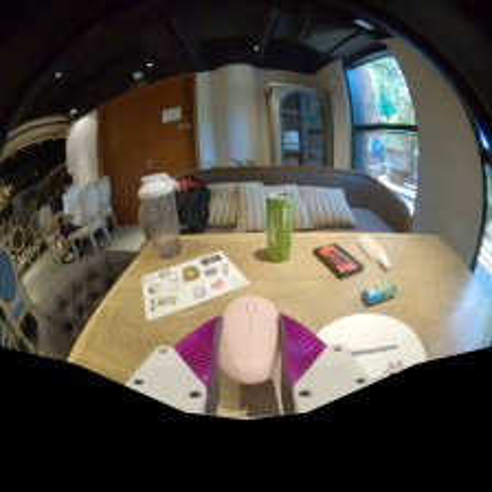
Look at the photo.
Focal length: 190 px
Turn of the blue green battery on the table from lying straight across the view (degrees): 4
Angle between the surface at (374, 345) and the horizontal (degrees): 1
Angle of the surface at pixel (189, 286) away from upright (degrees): 88
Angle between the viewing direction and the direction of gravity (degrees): 61
